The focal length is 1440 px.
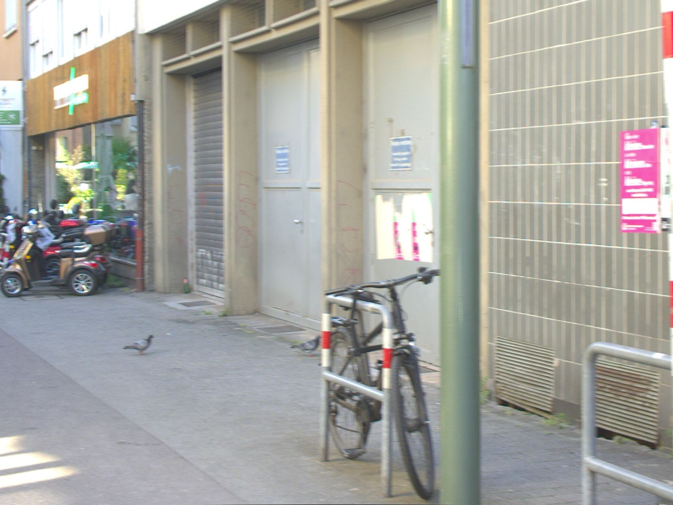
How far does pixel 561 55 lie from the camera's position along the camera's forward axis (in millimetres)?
9317

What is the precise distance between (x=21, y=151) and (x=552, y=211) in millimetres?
29578

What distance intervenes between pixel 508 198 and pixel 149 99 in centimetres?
1142

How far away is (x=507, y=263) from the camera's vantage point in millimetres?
10132

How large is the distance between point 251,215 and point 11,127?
21285mm

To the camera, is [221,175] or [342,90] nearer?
[342,90]

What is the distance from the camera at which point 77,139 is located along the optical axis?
28.3 meters

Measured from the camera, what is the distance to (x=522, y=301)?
9914mm

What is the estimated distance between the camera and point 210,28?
18.6 m

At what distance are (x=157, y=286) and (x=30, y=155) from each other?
1764cm

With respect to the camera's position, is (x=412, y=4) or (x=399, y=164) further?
(x=399, y=164)

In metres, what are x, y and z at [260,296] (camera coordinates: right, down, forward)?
(-0.90, 0.51, 17.09)

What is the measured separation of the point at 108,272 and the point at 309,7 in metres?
6.96

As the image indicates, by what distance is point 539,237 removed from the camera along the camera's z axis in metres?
9.70

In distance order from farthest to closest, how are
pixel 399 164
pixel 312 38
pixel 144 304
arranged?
pixel 144 304
pixel 312 38
pixel 399 164

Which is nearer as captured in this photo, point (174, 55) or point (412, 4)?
point (412, 4)

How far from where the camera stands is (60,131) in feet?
95.3

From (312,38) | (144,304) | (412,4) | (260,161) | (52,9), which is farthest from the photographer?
(52,9)

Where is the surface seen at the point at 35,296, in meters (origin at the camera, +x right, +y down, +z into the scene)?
(-4.40, 0.63, 21.03)

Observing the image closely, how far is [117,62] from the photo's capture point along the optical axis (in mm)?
23091

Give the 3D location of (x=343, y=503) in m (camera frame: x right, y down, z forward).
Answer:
(0.04, 1.24, 7.17)

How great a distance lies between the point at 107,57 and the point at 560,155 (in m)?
15.7

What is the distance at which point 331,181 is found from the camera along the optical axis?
1505 cm
